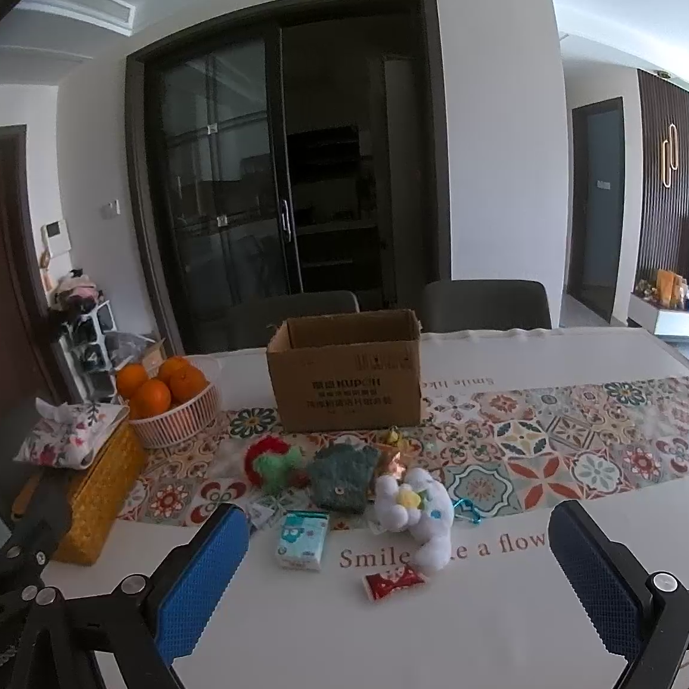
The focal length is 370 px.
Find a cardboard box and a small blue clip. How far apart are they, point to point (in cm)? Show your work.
Cardboard box: at (340, 372), depth ≈ 53.7 cm
Small blue clip: at (466, 506), depth ≈ 45.1 cm
Offset in the image plane ≈ 24.7 cm
Depth offset = 53.7 - 45.1 = 8.6 cm
Total distance = √(offset in the image plane² + depth offset²) = √(24.7² + 8.6²) = 26.2 cm
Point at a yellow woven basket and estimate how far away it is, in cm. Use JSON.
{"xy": [99, 490], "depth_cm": 39.8}
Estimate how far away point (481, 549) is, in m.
0.392
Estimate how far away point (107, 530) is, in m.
0.398
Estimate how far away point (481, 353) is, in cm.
81.7
